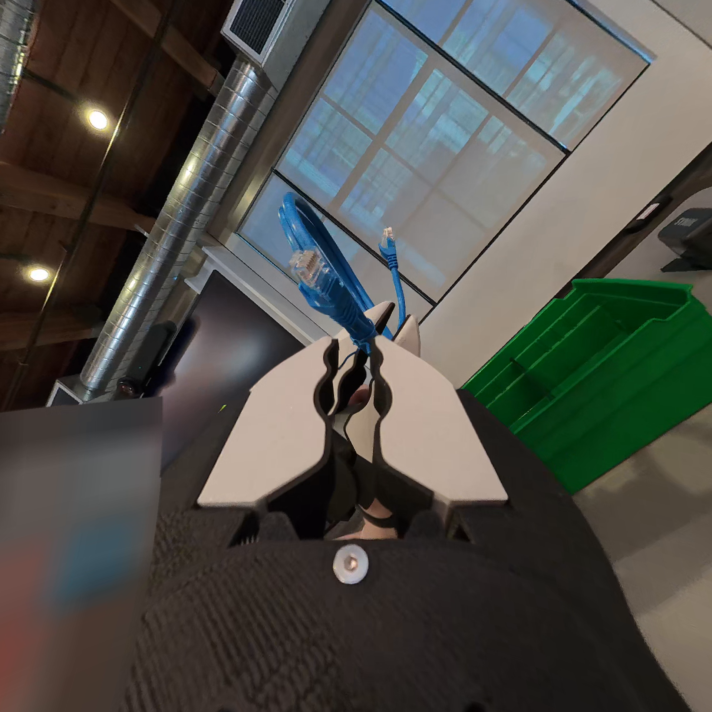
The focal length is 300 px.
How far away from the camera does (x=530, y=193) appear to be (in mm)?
2505

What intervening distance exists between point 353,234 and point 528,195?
60.20 inches

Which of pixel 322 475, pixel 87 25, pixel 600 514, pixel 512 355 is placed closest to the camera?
pixel 322 475

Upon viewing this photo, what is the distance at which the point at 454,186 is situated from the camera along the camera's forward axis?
2.615m

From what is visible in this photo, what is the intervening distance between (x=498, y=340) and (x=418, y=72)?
7.805 feet

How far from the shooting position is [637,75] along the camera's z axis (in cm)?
220.8

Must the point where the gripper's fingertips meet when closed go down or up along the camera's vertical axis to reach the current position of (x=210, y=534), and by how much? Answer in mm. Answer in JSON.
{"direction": "down", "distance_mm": 42}

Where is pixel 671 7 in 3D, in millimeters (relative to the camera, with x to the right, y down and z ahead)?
(2132, -2352, 2017)

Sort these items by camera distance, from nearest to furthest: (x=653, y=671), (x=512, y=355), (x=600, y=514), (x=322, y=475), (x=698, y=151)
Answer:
(x=653, y=671)
(x=322, y=475)
(x=600, y=514)
(x=512, y=355)
(x=698, y=151)

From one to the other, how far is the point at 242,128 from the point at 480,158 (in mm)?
1913

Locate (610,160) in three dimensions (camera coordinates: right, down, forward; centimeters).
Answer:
(195.4, -150.7, 229.6)

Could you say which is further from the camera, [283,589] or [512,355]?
[512,355]

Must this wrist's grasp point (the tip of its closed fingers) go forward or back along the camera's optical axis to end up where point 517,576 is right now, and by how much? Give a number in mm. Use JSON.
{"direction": "back", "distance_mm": 97}

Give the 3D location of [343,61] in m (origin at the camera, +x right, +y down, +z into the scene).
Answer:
(-0.111, -2.546, 2.582)

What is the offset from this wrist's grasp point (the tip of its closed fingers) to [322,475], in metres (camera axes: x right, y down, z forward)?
(-0.007, 0.035, -0.074)

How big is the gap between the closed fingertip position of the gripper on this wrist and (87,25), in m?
2.941

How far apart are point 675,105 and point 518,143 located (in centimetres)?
101.4

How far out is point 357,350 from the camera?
0.176m

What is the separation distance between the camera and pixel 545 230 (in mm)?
2482

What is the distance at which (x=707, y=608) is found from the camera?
0.192 meters

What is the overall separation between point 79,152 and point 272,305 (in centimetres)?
167.0

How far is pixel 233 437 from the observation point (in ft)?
0.259

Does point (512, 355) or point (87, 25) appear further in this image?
point (87, 25)

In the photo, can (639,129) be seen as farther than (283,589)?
Yes

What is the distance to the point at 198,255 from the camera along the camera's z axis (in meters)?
2.847

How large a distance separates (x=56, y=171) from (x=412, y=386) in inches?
126.31

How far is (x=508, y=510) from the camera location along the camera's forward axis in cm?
6.2
